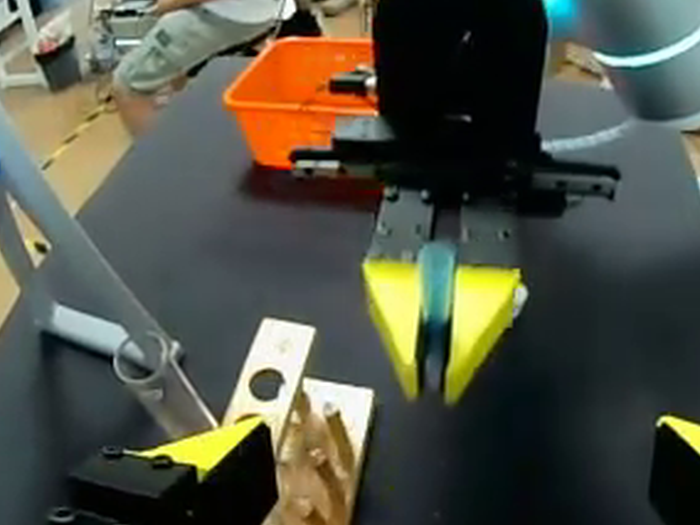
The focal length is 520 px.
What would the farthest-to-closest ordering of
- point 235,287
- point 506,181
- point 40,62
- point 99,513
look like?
point 40,62 → point 235,287 → point 506,181 → point 99,513

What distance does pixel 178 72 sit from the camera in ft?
4.803

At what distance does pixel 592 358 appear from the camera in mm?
369

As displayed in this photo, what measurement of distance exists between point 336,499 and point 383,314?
19.4 cm

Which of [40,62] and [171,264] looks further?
[40,62]

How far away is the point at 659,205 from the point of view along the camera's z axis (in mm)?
471

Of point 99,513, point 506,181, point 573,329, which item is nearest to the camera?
point 99,513

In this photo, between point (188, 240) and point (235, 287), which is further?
point (188, 240)

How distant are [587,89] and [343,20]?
2.397 m

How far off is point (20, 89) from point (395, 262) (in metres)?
3.416

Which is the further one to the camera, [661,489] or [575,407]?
[575,407]

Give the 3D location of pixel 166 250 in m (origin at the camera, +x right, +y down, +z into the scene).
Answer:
(-0.183, -0.010, 0.497)

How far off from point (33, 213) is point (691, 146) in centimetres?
214.2

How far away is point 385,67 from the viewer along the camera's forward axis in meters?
0.192

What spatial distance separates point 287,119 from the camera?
0.500 metres

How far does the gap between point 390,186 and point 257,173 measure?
0.380 meters

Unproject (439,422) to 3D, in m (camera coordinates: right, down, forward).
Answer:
(0.060, 0.113, 0.353)

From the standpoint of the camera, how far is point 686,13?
23.9 cm

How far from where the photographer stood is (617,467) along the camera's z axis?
30.8 cm

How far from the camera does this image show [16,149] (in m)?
0.269

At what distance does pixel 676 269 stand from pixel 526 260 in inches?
5.74

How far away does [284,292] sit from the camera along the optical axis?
44.9 centimetres

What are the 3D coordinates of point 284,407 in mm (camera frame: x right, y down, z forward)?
(-38, 80, 281)
